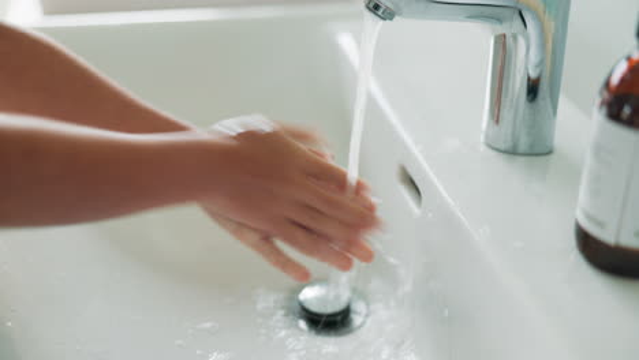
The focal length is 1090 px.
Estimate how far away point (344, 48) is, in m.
1.081
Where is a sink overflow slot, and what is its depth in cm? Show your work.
Position in the image: (410, 187)
Edge pixels: (400, 165), (418, 212)
Apparent size = √((418 − 400)² + (212 − 165)²) = 50 px
True size ≈ 4.3 cm
Distance = focal length × true size ÷ apparent size = 1090 × 4.3 ÷ 50 = 93.7 cm
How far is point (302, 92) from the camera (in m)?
1.103
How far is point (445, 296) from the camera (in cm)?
81.6
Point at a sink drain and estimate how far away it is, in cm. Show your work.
Position in the image: (329, 310)
Edge pixels: (295, 304), (366, 317)
Apparent size = √((366 − 295)² + (317 − 304)²) = 72 px
True size ≈ 6.1 cm
Distance = focal length × true size ÷ apparent size = 1090 × 6.1 ÷ 72 = 92.3 cm
